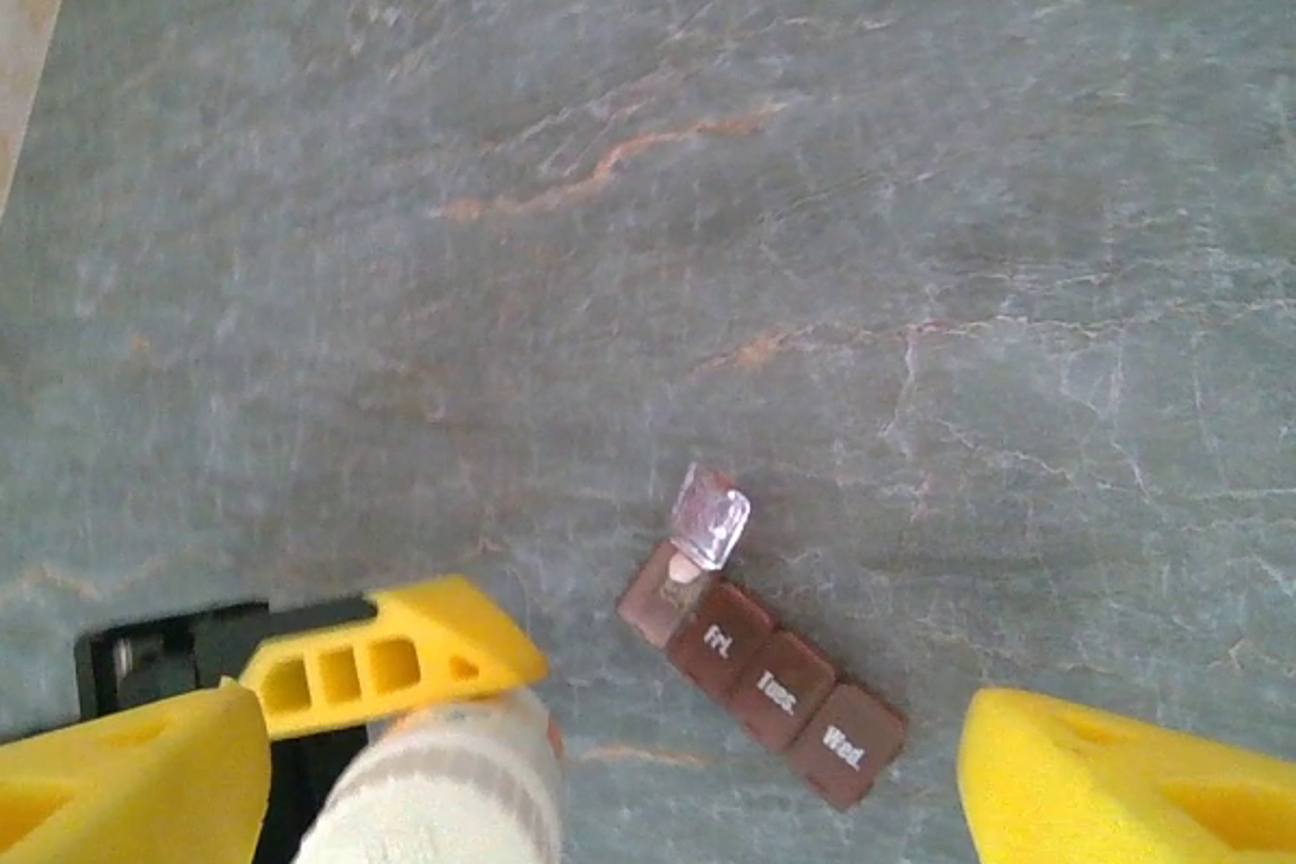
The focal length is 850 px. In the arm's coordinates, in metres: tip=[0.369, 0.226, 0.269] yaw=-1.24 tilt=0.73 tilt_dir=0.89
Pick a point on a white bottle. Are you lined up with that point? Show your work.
White bottle: at (432, 841)
Where the gripper would land, going straight down: (898, 590)
Offset right in the picture ≈ -0.042 m
Offset up in the picture ≈ -0.026 m
Picture right, in the arm's axes = (cos(yaw), sin(yaw)) = (cos(-1.24), sin(-1.24)) = (0.325, -0.946)
Picture up, in the arm's axes = (-sin(yaw), cos(yaw)) = (0.946, 0.325)
Move = offset right × picture right + offset up × picture up = -0.042 × (0.325, -0.946) + (-0.026) × (0.946, 0.325) = (-0.038, 0.031) m
Goal = tip + move = (0.369, 0.226) + (-0.038, 0.031) = (0.331, 0.257) m
Length of the move = √((-0.038)² + 0.031²) = 0.049 m
Lined up (within 0.02 m)? 0.049 ≥ 0.02, so no
